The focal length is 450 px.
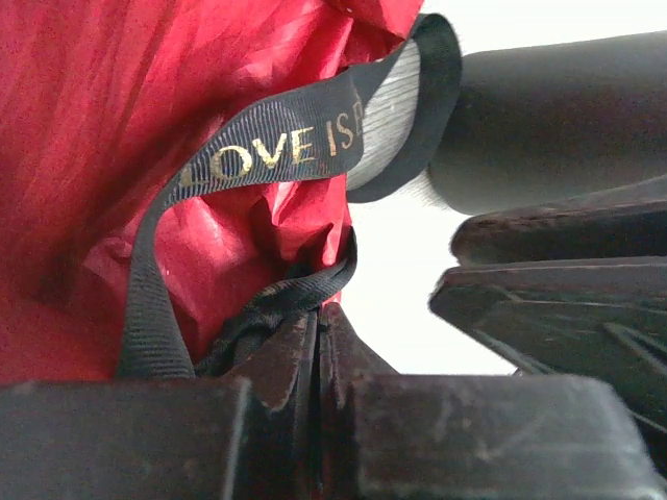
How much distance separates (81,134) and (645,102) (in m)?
0.21

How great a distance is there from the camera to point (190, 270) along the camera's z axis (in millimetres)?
121

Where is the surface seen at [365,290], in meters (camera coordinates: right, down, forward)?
(0.017, 0.022, 0.246)

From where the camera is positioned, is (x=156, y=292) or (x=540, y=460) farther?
(x=156, y=292)

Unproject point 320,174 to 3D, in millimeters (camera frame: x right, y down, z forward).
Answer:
(-4, -21, 123)

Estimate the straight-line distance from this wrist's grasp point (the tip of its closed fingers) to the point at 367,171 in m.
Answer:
0.11

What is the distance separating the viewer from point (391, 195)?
0.825 feet

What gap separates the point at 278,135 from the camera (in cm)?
11.2

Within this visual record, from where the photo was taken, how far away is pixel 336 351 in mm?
94

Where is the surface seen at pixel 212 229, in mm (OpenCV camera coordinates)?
(-34, -6, 124)

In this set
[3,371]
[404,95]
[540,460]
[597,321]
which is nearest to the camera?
[540,460]

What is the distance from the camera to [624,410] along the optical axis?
3.4cm

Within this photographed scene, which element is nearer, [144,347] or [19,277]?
[144,347]

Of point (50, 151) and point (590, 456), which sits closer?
point (590, 456)

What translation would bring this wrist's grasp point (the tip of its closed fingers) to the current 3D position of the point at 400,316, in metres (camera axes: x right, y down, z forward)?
(0.047, 0.021, 0.125)

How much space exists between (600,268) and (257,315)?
0.260 feet

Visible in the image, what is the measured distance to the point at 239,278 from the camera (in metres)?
0.13

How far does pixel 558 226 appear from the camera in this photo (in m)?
0.10

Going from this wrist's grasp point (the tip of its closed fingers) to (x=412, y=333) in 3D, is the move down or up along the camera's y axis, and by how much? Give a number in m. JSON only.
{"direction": "down", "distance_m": 0.034}

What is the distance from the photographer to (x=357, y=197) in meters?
0.22

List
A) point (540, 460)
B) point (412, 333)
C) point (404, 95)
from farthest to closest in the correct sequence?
point (412, 333)
point (404, 95)
point (540, 460)

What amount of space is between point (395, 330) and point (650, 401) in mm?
181

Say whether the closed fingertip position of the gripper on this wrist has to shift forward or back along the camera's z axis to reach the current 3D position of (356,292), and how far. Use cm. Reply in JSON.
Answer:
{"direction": "forward", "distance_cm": 9.2}

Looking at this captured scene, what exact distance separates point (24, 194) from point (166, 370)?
0.07m

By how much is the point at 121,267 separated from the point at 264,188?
45 mm

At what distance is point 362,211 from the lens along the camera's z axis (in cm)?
23.5

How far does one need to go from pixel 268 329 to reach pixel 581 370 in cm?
7.3
